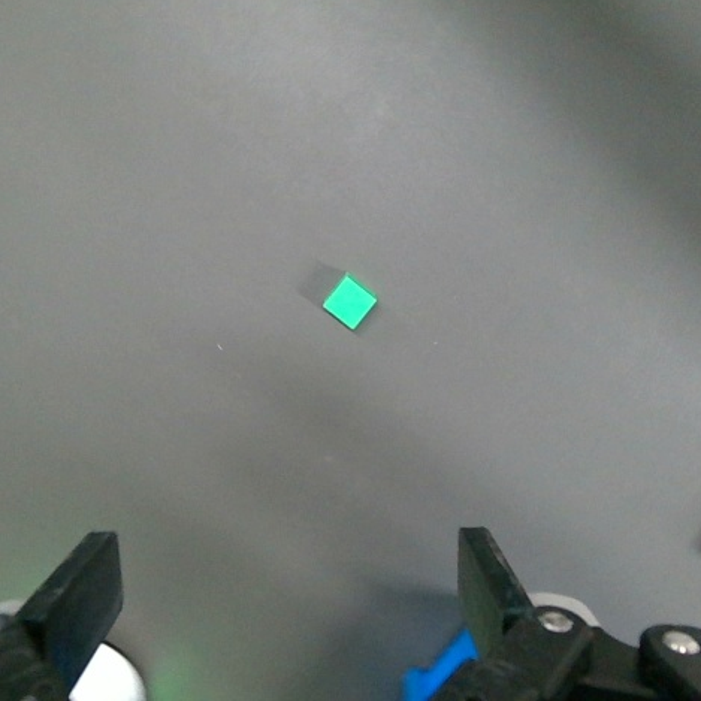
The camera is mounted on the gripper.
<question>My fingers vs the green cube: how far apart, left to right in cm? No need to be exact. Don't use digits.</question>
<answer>Right by three centimetres</answer>
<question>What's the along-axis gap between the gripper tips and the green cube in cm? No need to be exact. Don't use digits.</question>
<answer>Thirty-seven centimetres</answer>
